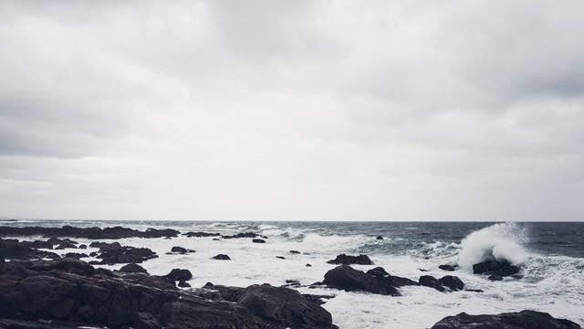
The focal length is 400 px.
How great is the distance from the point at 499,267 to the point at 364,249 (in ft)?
54.6

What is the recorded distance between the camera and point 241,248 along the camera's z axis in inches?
1702

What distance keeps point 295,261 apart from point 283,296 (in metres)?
16.8

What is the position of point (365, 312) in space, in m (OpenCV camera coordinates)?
(2.94, 5.89, 15.93)

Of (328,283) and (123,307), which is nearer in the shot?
(123,307)

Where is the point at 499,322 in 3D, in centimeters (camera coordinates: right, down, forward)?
(648, 491, 1244)

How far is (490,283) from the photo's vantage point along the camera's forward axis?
75.5 ft

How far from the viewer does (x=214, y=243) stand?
50125 millimetres

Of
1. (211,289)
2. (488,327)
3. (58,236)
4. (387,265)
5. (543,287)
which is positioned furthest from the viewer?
(58,236)

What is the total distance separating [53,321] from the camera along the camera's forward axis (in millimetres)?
12836

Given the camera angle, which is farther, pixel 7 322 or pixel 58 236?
pixel 58 236

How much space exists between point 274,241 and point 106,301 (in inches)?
1714

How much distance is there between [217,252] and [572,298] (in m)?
28.4

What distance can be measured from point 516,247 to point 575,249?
51.8 ft

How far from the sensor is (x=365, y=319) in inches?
591

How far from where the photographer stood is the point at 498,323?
12.4 metres

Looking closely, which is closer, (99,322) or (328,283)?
(99,322)

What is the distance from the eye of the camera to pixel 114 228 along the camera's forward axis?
211ft

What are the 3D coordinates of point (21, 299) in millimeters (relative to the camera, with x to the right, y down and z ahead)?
(-8873, 4414, 13070)

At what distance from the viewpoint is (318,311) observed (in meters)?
14.3

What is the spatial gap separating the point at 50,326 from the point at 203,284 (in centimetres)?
894

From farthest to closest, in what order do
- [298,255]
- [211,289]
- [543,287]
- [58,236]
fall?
[58,236], [298,255], [543,287], [211,289]

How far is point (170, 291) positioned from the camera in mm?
14312
